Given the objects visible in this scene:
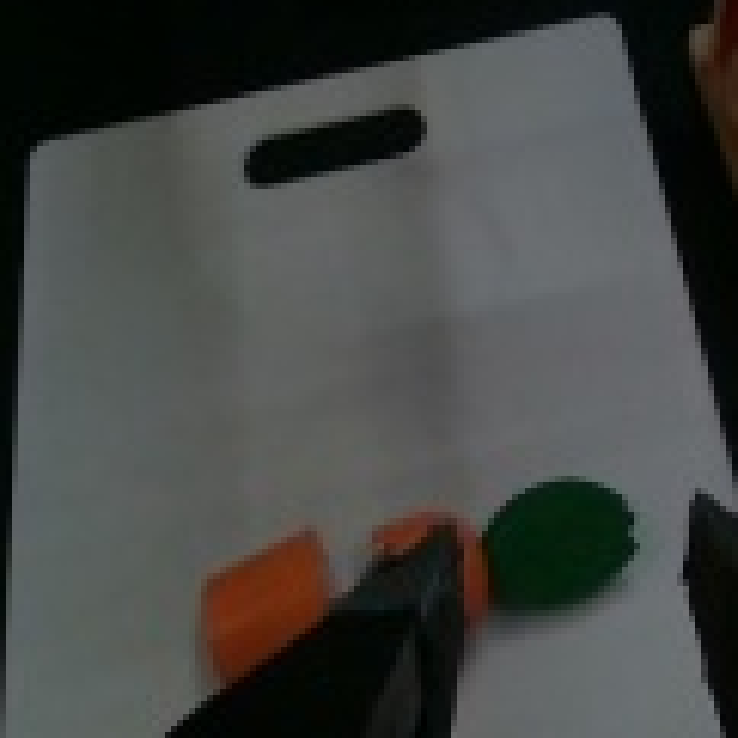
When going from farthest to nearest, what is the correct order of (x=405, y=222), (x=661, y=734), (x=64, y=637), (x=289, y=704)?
(x=405, y=222) > (x=64, y=637) > (x=661, y=734) > (x=289, y=704)

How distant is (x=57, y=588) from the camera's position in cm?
36.0

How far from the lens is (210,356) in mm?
393

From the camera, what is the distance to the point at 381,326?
1.267ft

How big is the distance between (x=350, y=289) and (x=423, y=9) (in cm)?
12.7

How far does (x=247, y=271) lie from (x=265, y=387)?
0.147ft

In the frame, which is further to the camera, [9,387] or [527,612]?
[9,387]

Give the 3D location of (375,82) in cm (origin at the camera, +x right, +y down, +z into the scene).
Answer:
(0.4, -9.7, 44.5)

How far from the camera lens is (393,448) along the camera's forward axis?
1.184ft

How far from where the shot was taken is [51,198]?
443 mm

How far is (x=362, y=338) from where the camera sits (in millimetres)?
385

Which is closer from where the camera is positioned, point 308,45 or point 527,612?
point 527,612

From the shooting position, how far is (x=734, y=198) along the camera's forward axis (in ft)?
1.270

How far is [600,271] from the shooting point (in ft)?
1.246

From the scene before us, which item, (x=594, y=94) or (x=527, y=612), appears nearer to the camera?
(x=527, y=612)

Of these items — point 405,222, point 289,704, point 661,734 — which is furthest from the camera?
point 405,222

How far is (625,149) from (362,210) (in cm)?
11.4

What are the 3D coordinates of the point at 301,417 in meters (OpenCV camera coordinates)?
(-0.024, 0.014, 0.374)

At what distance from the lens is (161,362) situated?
0.395 metres

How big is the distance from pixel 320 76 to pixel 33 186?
0.129m

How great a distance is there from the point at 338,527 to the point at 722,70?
0.213m

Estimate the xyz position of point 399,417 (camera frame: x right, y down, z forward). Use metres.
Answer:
(0.012, 0.014, 0.367)

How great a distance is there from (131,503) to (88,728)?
2.52 inches
